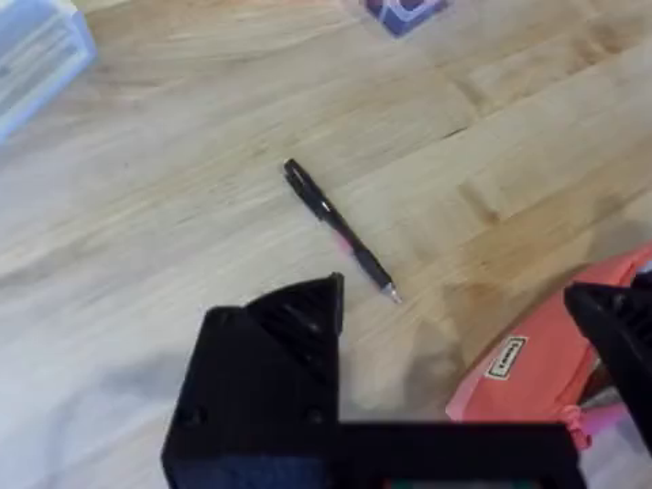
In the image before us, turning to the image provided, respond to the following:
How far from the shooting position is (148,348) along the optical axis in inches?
13.64

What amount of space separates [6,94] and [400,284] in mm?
322

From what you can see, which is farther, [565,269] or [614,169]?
[614,169]

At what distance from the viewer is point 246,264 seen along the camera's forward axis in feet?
1.233

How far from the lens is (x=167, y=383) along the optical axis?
0.342 metres

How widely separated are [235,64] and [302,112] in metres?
0.070

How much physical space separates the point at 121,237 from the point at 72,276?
0.138 feet

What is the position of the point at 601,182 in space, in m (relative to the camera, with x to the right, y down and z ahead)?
(0.260, -0.058, 0.459)

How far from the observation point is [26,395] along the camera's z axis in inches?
12.79

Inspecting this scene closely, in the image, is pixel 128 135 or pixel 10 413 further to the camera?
pixel 128 135

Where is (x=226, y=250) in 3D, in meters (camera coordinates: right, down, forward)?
(-0.075, 0.005, 0.377)

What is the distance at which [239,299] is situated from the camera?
14.46 inches

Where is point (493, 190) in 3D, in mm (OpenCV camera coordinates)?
(149, -48, 435)

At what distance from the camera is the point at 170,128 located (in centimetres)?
39.9

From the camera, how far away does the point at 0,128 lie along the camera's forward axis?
368mm

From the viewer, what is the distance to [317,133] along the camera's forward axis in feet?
1.380

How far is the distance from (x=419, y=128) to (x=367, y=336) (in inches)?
7.57

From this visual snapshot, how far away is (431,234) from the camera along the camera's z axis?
411 millimetres

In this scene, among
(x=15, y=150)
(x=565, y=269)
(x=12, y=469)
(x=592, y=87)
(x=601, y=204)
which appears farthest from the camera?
(x=592, y=87)

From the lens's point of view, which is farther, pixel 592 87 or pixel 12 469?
pixel 592 87

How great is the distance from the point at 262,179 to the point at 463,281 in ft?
0.603

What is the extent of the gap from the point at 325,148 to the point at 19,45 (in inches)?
9.03

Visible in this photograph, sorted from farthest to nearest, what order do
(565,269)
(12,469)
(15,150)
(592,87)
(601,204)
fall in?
1. (592,87)
2. (601,204)
3. (565,269)
4. (15,150)
5. (12,469)
